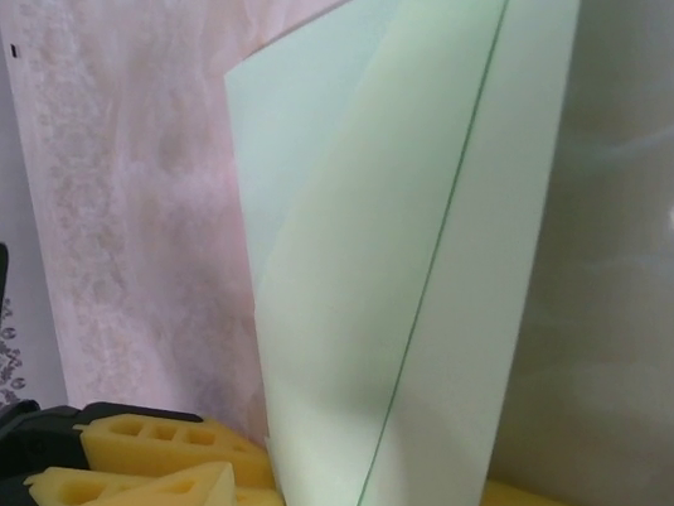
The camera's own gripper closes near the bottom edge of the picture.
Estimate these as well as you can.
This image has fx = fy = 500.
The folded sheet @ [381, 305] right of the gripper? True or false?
true
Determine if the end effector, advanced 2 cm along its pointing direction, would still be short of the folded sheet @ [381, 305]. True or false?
false
